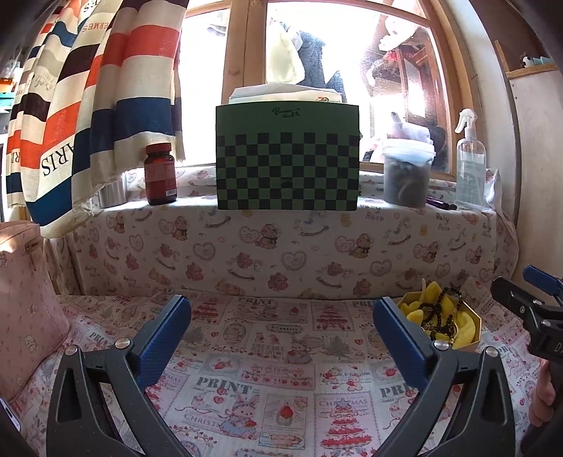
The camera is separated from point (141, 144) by 27.3 centimeters.
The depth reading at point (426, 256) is 28.9 centimeters.
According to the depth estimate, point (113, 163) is 24.4 centimeters from the camera.
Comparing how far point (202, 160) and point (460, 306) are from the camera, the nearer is point (460, 306).
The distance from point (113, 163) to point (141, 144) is 5.6 centimeters.
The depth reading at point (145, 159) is 29.3 centimeters.
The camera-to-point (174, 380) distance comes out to 15.4 centimeters.
